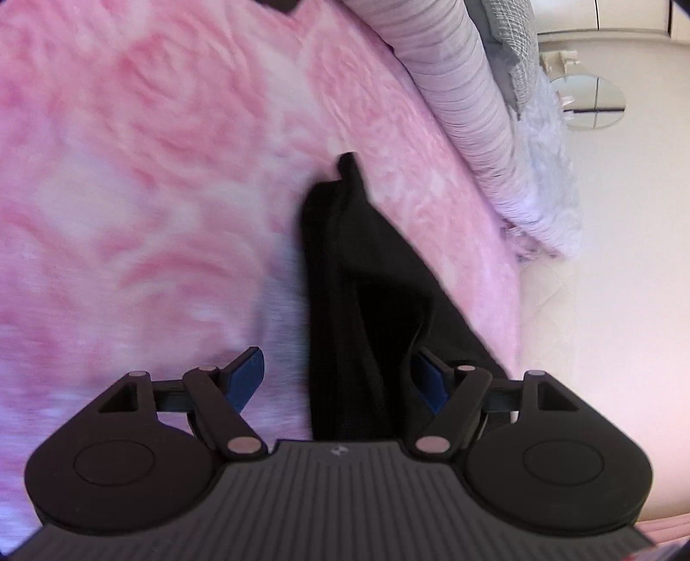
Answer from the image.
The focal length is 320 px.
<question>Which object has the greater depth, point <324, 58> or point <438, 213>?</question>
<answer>point <438, 213></answer>
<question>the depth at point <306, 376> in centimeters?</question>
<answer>18.8</answer>
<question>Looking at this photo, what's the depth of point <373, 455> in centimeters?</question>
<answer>6.1</answer>
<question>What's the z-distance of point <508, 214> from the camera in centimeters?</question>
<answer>69.4</answer>
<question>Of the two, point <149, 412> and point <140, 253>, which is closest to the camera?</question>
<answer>point <149, 412></answer>
